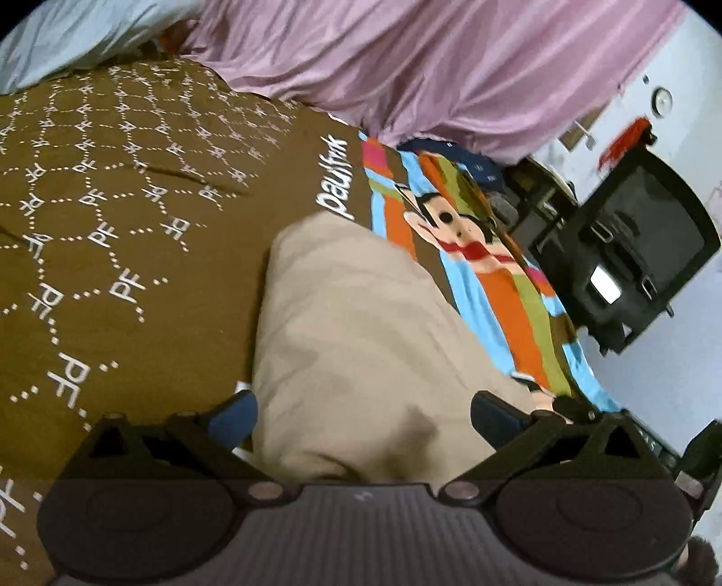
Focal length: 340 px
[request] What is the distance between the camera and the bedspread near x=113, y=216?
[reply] I'd estimate 9.8 in.
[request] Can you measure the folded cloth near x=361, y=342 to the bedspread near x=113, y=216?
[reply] 10.6 in or so.
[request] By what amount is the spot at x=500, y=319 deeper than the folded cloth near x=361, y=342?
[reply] 12.2 in behind.
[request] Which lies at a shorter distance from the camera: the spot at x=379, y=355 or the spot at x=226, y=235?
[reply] The spot at x=379, y=355, it seems.
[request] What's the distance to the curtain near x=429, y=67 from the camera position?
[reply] I'd say 40.1 in.
